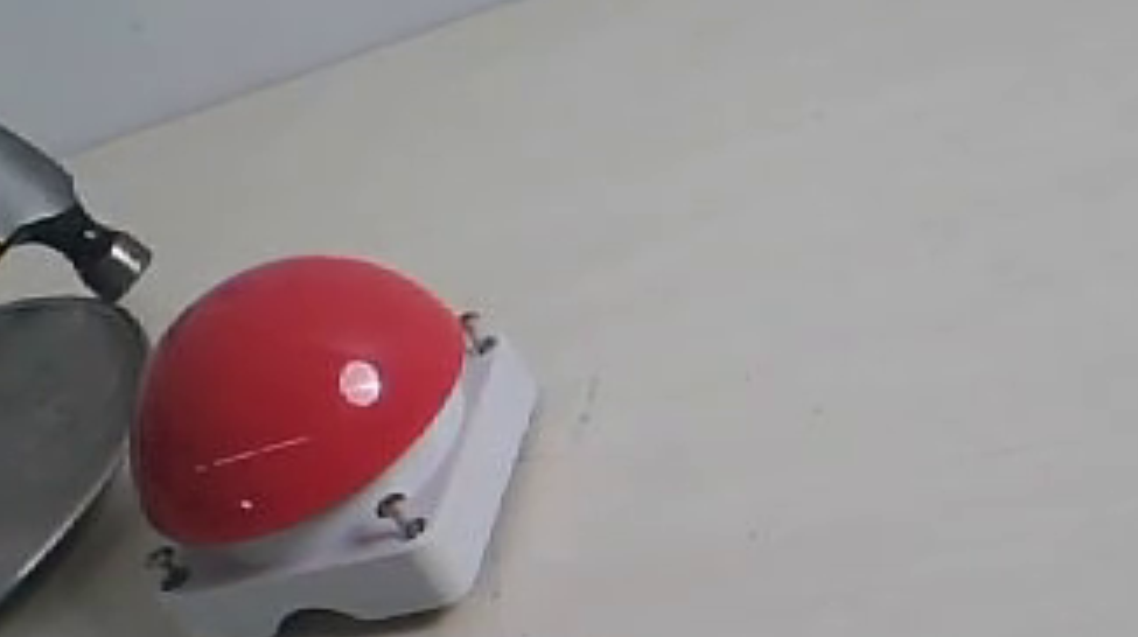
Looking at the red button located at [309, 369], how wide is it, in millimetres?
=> Just about 86 mm.
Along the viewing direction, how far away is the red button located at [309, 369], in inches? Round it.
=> Around 16 in.
